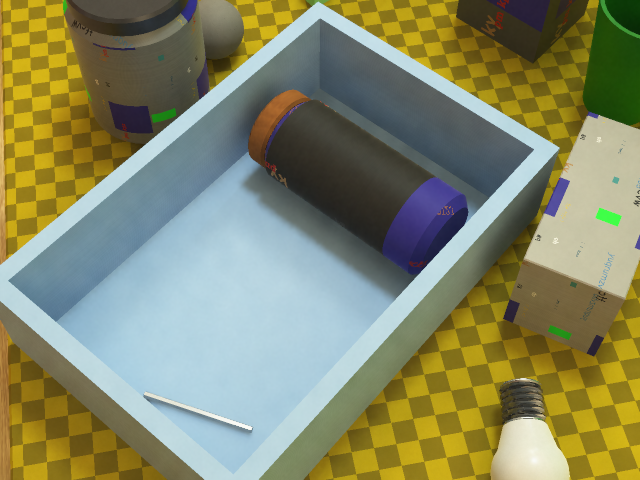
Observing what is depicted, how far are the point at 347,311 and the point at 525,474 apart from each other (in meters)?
0.16

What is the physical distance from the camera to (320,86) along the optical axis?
0.73m

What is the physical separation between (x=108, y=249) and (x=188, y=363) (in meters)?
0.09

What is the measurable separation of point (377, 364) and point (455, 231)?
0.397 ft

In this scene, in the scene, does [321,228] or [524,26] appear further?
[524,26]

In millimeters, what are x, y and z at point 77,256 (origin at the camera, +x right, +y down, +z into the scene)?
(-150, 10, 605)

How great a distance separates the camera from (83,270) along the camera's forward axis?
62.0 cm

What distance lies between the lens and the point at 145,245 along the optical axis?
66.1cm

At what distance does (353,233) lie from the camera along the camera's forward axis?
64.1 centimetres

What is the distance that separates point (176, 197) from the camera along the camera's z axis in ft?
2.17

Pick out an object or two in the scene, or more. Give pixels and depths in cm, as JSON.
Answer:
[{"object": "bulb", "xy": [526, 436], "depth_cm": 55.1}, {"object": "jar", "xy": [357, 180], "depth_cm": 62.0}]

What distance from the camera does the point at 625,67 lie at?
66.5 centimetres

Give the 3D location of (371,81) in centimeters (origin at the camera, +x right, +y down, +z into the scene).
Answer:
(3.6, -11.1, 68.6)

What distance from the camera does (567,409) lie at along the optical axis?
601mm

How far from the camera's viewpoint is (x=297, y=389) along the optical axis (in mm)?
604

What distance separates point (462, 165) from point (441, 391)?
0.16 m

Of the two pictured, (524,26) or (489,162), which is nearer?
(489,162)

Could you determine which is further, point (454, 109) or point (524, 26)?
point (524, 26)
